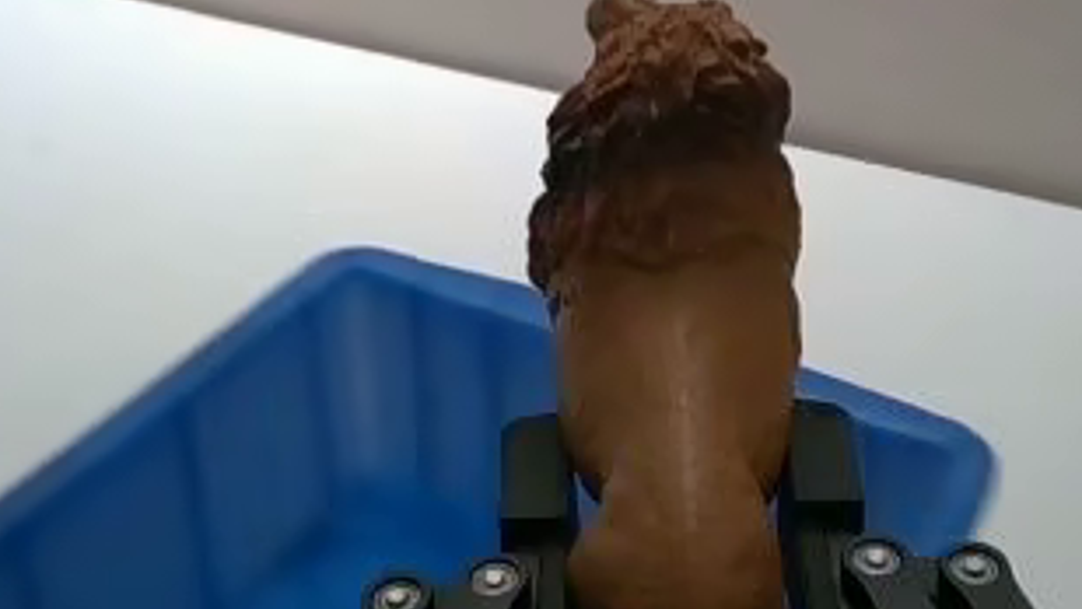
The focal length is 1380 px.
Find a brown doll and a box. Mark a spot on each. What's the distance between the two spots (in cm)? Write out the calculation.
Brown doll: at (674, 285), depth: about 16.6 cm
Box: at (190, 428), depth: about 31.5 cm
Gap across the image: about 11.8 cm
Depth gap = 31.5 - 16.6 = 14.9 cm
Total distance = sqrt(gap across the image^2 + depth gap^2) = sqrt(11.8^2 + 14.9^2) = 19.0 cm
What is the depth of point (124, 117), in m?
0.593
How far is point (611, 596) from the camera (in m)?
0.149
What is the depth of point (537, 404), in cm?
35.0
